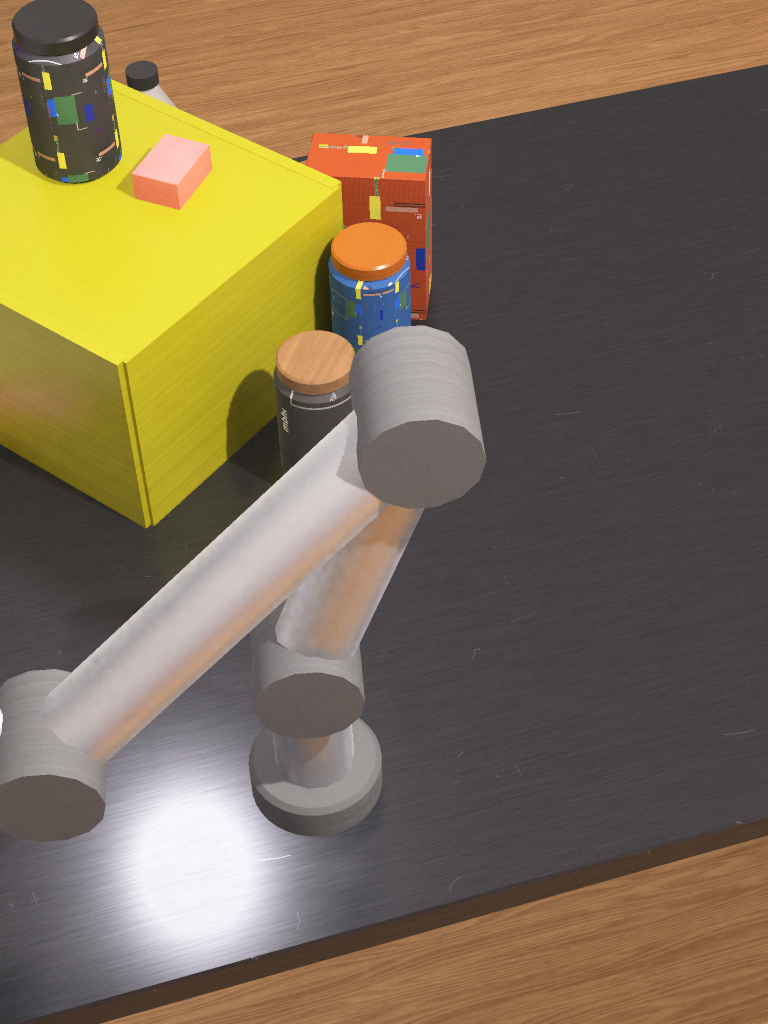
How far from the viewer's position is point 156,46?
11.732 feet

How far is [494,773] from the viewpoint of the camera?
133.4cm

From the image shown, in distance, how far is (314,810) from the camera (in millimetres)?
1276

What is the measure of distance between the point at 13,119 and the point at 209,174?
202.0 cm

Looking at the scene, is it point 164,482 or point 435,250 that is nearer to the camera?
point 164,482

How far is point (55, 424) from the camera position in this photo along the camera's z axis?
1.49 meters

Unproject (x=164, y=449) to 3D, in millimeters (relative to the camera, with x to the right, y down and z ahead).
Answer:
(-179, -51, 1471)

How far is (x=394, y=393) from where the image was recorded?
1.03 metres

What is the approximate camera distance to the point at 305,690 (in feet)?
3.88

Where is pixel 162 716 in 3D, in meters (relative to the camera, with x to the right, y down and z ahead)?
(-0.169, 0.156, 1.376)

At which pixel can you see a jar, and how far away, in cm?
[66,90], 145.2 cm

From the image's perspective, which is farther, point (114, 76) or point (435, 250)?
point (114, 76)

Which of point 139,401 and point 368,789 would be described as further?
point 139,401

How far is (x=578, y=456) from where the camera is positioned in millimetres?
1554

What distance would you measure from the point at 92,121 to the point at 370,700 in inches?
20.81

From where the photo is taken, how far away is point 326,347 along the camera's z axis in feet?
4.75

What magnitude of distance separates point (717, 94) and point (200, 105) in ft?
5.62

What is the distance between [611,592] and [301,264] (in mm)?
379
